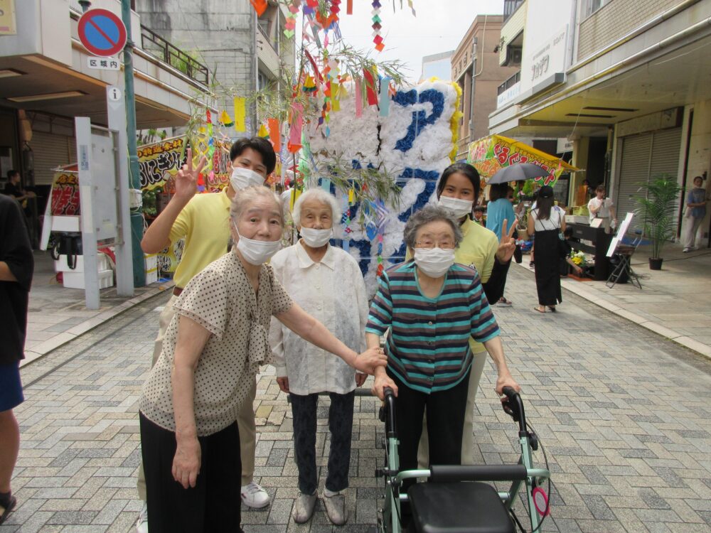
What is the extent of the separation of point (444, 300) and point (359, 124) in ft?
5.22

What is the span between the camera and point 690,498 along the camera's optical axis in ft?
9.11

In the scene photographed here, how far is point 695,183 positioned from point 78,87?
14.1 m

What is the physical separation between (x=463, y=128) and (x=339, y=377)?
44.4m

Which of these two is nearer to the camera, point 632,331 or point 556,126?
point 632,331

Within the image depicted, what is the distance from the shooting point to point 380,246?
350 centimetres

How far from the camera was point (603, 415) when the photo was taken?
151 inches

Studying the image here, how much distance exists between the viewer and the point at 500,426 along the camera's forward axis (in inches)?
143

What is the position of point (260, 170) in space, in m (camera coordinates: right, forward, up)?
(-0.52, 2.66, 0.53)

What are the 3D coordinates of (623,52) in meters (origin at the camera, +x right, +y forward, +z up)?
(5.51, 9.93, 4.41)

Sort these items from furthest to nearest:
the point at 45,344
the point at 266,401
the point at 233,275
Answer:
the point at 45,344, the point at 266,401, the point at 233,275

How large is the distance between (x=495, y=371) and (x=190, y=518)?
3.62m

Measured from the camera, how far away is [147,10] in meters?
21.4

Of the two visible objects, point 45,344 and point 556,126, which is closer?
point 45,344

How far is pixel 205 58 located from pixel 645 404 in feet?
71.9

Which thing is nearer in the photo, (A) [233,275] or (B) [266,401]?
(A) [233,275]

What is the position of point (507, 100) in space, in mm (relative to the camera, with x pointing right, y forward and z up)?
(6412, 20391, 7013)

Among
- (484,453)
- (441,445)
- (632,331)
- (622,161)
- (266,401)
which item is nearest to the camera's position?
(441,445)

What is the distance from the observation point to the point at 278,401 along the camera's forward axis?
4035mm

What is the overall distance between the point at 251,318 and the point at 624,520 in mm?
2299

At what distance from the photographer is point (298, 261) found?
2.60 m

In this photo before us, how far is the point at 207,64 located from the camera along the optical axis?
69.4 ft

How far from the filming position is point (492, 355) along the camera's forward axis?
2.21m
